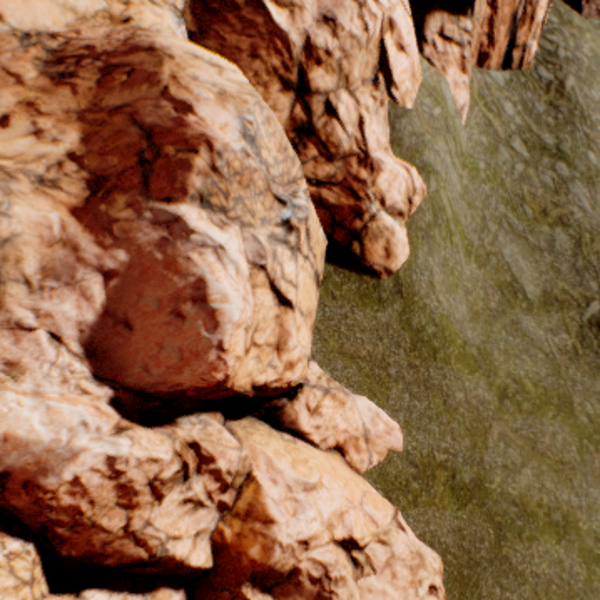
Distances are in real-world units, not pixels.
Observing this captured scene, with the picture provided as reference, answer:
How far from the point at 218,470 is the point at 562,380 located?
37.0 feet

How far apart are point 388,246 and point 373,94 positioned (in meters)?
4.62

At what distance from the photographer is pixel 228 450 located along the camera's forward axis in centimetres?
840

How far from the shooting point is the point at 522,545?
1160cm

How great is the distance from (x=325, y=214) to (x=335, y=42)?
4.33m

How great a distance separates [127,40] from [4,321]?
568 cm

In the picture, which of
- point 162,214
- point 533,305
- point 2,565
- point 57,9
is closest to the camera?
point 2,565

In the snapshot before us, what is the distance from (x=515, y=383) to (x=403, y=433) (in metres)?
4.32

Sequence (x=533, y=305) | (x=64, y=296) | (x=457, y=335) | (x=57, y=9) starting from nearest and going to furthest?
(x=64, y=296)
(x=57, y=9)
(x=457, y=335)
(x=533, y=305)

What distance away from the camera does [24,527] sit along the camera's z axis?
6990 mm

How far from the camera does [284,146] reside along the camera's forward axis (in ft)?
34.6

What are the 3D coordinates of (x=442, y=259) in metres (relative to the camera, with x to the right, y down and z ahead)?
(3.95, -1.04, 14.49)

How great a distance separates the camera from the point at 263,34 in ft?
43.2

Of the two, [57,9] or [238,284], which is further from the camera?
[57,9]

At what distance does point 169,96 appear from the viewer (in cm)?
915

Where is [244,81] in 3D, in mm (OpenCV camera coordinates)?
(-850, -3697, 10110)

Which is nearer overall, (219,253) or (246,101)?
(219,253)

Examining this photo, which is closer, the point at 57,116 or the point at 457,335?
the point at 57,116

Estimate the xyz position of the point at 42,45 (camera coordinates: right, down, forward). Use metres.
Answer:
(-4.24, -4.19, 10.51)

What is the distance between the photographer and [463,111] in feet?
59.9

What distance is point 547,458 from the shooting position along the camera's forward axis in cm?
1328

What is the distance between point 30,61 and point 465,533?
1230 centimetres

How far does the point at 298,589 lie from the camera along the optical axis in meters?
8.58
